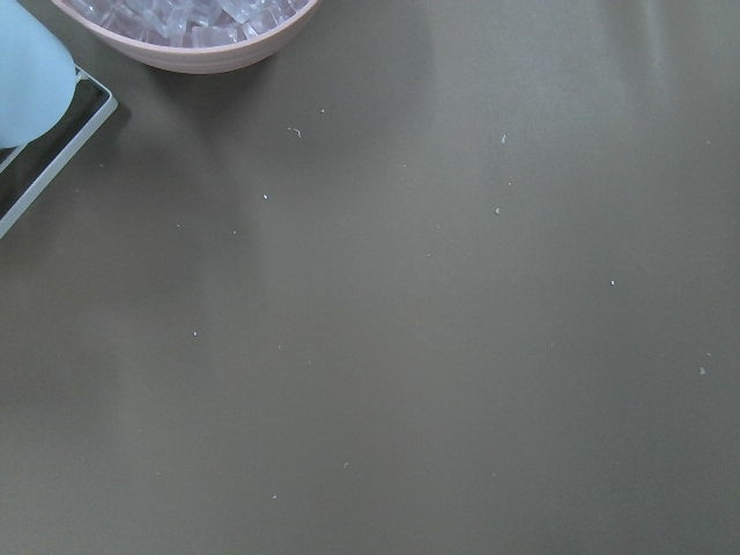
### What's the depth to point 145,452? Answer in centimeters. Leave out the unit.
36.8

### Looking at this photo, is point 619,201 or point 280,383 farther from where the picture was taken?
point 619,201

### Calculate the distance from point 641,468 to point 280,383. Answer in centimeters. Leave out the unit.
29.7

### Can you tell how far point 202,98 is from the camera? Answer in centimeters. Leave out the unit.
39.5

